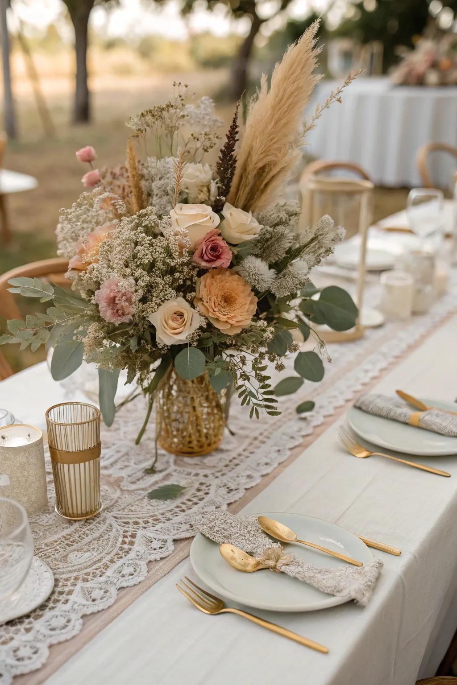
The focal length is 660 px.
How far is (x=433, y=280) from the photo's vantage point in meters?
1.69

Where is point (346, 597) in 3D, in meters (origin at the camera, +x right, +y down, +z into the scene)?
(0.13, 0.27, 0.70)

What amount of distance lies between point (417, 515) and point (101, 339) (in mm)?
485

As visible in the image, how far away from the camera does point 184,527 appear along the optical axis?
0.86 meters

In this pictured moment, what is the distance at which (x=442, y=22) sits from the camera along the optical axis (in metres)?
8.54

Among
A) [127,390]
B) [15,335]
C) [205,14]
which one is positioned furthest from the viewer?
[205,14]

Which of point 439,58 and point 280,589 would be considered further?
point 439,58

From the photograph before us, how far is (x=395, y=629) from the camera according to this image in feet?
2.51

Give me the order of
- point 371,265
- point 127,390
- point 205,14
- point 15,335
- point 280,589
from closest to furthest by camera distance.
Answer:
point 280,589 < point 15,335 < point 127,390 < point 371,265 < point 205,14

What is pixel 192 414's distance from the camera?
40.2 inches

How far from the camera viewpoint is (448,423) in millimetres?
1059

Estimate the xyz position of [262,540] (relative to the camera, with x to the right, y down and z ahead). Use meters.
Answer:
(0.04, 0.24, 0.79)

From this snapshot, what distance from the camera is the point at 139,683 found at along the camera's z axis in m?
0.62

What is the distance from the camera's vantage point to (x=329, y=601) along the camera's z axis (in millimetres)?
694

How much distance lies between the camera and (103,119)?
7.91 m

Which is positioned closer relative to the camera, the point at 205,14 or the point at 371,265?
the point at 371,265

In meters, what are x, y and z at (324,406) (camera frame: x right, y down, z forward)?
(0.18, 0.12, 1.22)

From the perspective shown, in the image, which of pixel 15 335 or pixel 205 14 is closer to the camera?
pixel 15 335

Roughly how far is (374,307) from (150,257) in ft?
3.32

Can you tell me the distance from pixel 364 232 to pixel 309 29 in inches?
28.2

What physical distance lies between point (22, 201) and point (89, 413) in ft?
19.1

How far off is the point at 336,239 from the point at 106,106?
302 inches

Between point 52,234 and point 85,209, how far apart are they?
464 centimetres
